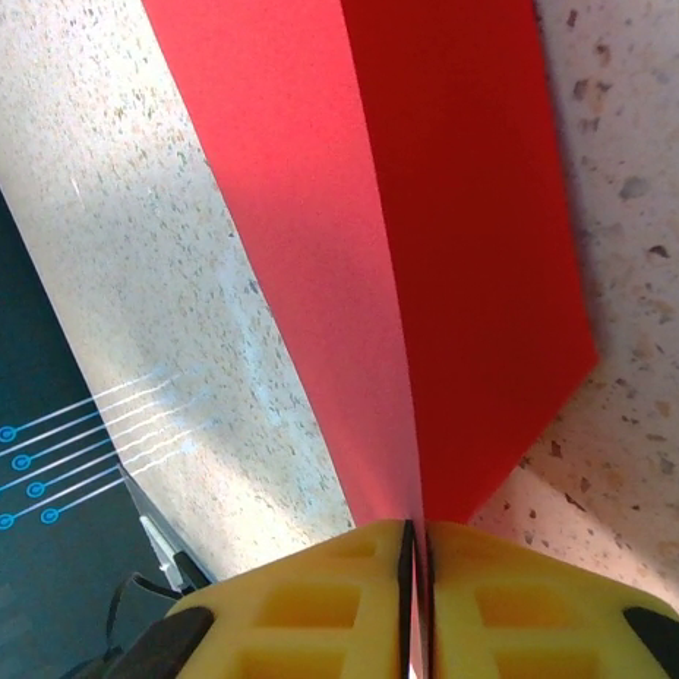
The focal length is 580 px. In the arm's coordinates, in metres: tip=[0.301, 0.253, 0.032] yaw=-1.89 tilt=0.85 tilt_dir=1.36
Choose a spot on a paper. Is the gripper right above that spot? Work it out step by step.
Paper: at (448, 196)
Where the gripper would land: (514, 471)
Error right in the image ≈ -0.001 m
Error up in the image ≈ 0.057 m
Image right, in the arm's axes = (cos(yaw), sin(yaw)) = (cos(-1.89), sin(-1.89)) = (-0.314, -0.949)
Image up, in the arm's axes = (-sin(yaw), cos(yaw)) = (0.949, -0.314)
Move = error right × image right + error up × image up = -0.001 × (-0.314, -0.949) + 0.057 × (0.949, -0.314) = (0.054, -0.017) m
Goal = tip + move = (0.301, 0.253) + (0.054, -0.017) = (0.355, 0.236) m
Distance to move = √(0.054² + (-0.017)²) = 0.057 m
Lined up (within 0.02 m)? 0.057 ≥ 0.02, so no
